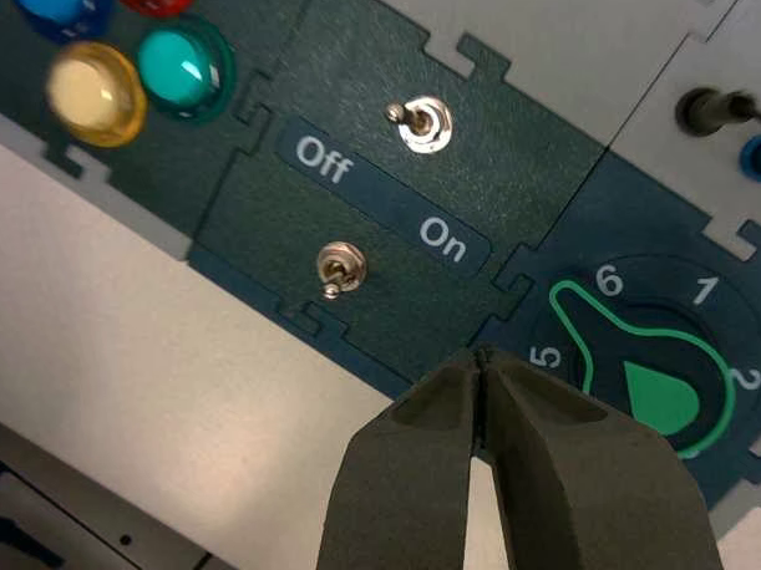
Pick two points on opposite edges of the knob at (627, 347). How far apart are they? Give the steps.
True size ≈ 6.1 cm
Opposite edges: (548, 295), (732, 416)
Apparent size = √((732 − 548)² + (416 − 295)²) = 220 px
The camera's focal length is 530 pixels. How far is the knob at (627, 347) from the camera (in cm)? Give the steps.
Depth = focal length × true size / apparent size = 530 × 6.1 / 220 = 14.7 cm
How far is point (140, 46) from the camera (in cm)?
16.4
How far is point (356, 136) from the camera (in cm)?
16.7
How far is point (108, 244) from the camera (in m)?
0.290
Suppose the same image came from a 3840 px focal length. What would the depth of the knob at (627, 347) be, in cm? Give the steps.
Depth = focal length × true size / apparent size = 3840 × 6.1 / 220 = 106.5 cm
